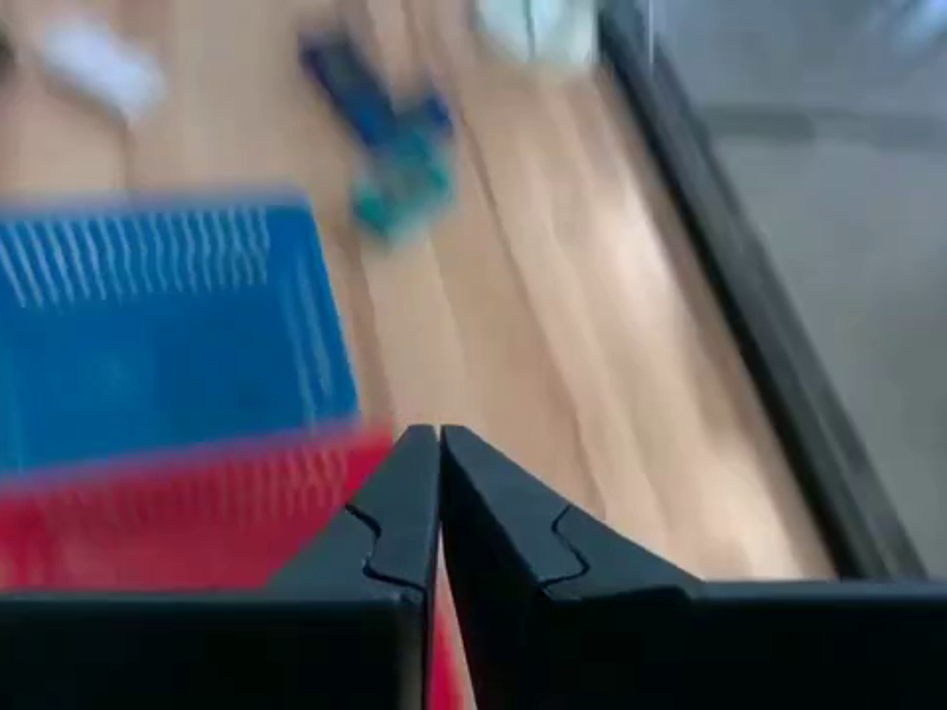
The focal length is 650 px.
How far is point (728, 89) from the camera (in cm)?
201.8
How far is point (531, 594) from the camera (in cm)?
6.1
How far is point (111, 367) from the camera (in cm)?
30.5
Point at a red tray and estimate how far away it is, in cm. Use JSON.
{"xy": [192, 523], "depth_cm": 28.4}
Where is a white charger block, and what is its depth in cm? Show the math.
Pixel: (97, 62)
Opposite edges: (84, 94), (121, 40)
Span in pixels = √((121 − 84)² + (94 − 40)²) = 65 px
Actual span ≈ 3.9 cm
Distance = focal length × actual span / span in pixels = 650 × 3.9 / 65 = 39.0 cm
